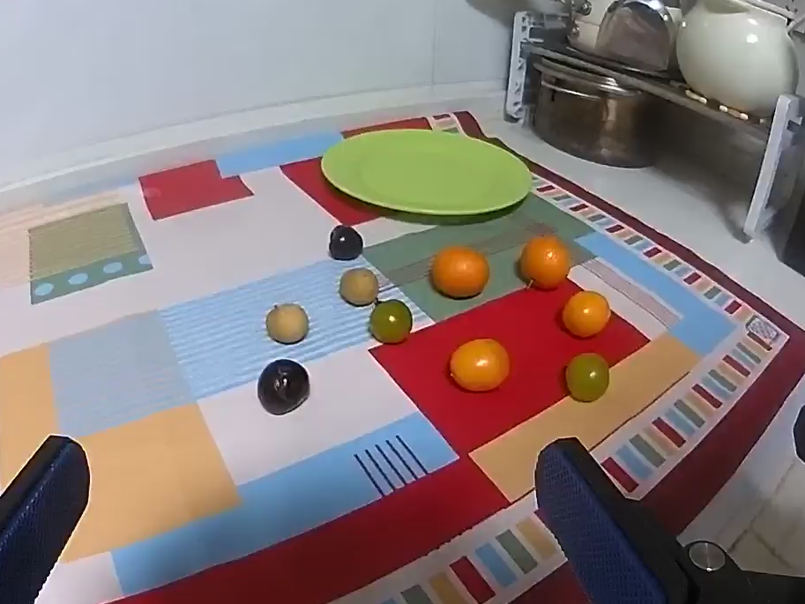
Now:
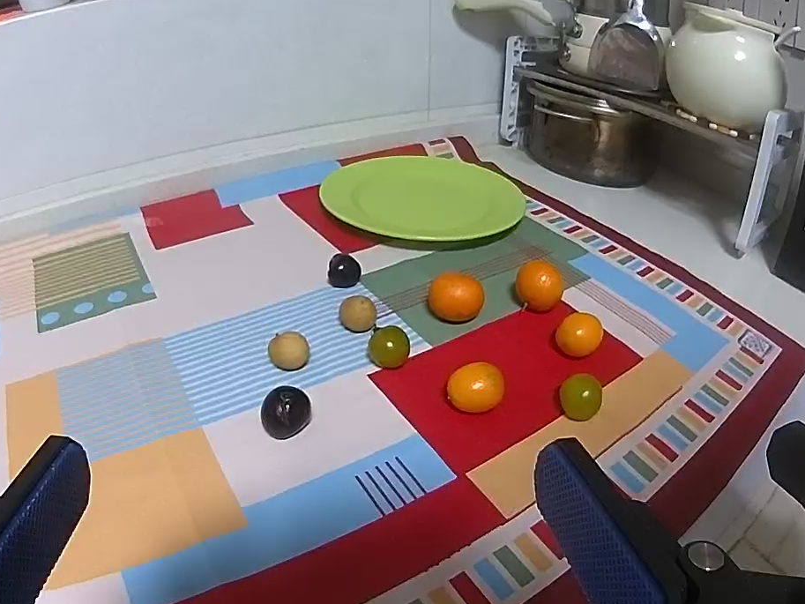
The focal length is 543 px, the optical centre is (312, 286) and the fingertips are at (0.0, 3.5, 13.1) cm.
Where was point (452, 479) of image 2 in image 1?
[455, 459]
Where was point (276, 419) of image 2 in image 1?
[273, 394]
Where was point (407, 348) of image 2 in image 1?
[410, 323]
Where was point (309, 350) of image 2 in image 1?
[309, 323]
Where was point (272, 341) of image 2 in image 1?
[270, 314]
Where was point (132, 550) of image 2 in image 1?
[123, 529]
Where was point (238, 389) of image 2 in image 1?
[235, 362]
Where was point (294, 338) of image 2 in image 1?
[293, 310]
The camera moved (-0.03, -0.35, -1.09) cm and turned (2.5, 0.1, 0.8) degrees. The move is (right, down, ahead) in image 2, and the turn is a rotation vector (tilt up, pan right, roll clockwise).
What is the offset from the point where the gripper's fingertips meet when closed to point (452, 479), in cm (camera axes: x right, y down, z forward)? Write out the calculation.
Match in image 1: (455, 459)
Lens distortion: too large to triangulate
Depth ≈ 28.2 cm
Right of the camera ≈ 7.8 cm
Down from the camera ≈ 10.8 cm
Offset = (right, down, depth) - fingertips = (7.8, 10.8, 28.2) - (0.0, 3.5, 13.1) = (7.8, 7.3, 15.1) cm
If I closed now, would that point be between the fingertips? no
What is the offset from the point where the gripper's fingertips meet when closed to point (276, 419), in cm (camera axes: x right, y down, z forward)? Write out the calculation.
Match in image 1: (273, 394)
Lens distortion: small
Corrected for the turn = (273, 394) rotated by (-2.5, -0.1, -0.8) degrees = (273, 419)
Shift in x = 273 - 276 = -3 px, too small to triangulate
Depth ≈ 30.6 cm
Right of the camera ≈ -2.1 cm
Down from the camera ≈ 7.7 cm
Offset = (right, down, depth) - fingertips = (-2.1, 7.7, 30.6) - (0.0, 3.5, 13.1) = (-2.1, 4.2, 17.5) cm
If I closed now, would that point be between the fingertips? no
